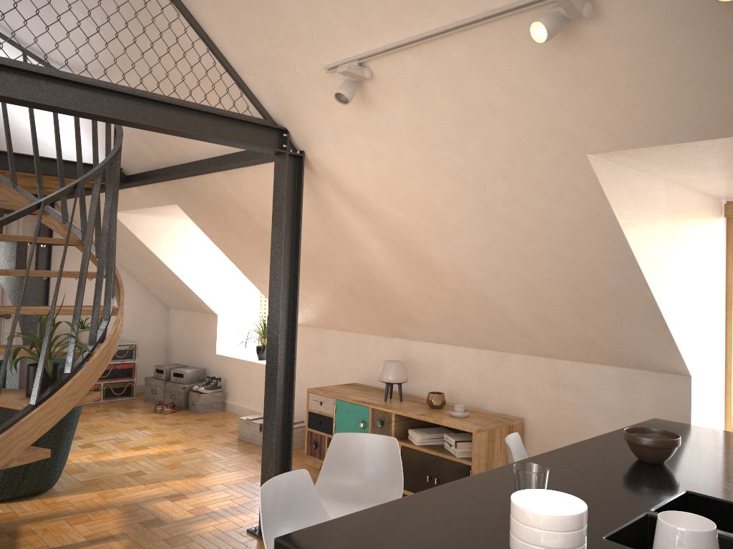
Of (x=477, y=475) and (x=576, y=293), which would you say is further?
(x=576, y=293)

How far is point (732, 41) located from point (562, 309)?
2040mm

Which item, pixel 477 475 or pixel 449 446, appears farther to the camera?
pixel 449 446

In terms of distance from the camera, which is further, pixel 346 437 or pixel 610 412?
pixel 610 412

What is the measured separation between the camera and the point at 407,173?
3651 mm

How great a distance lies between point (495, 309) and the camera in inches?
169

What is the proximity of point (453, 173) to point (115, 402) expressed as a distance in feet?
19.2

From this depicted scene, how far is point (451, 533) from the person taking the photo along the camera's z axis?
1.71 metres

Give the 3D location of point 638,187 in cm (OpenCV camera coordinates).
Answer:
(140, -31, 326)

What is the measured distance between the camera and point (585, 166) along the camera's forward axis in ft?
9.63

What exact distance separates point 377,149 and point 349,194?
0.57 metres

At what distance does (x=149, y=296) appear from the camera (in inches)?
328

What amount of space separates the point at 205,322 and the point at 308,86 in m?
4.95

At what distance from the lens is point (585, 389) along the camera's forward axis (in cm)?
423

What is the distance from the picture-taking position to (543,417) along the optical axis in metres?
4.44

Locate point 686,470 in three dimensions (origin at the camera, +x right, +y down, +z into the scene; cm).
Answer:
(120, 84, 239)

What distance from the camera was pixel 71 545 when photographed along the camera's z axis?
143 inches

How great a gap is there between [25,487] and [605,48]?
443cm

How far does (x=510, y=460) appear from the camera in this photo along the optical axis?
9.36ft

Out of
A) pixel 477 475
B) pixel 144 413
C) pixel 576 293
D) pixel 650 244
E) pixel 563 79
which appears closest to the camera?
pixel 477 475

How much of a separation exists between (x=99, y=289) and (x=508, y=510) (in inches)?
109

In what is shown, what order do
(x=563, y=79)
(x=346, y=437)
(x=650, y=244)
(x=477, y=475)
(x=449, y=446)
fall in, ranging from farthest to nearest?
(x=449, y=446) → (x=650, y=244) → (x=346, y=437) → (x=563, y=79) → (x=477, y=475)

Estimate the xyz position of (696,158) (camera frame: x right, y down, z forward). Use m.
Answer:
(1.50, -0.41, 2.88)
